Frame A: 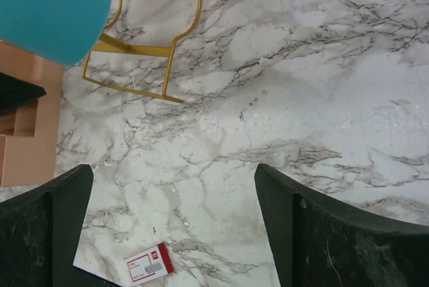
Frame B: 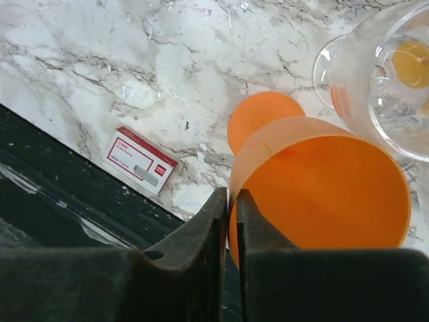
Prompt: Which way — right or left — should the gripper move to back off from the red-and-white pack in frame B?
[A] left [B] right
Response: [B]

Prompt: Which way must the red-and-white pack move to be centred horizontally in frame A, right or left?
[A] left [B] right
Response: [B]

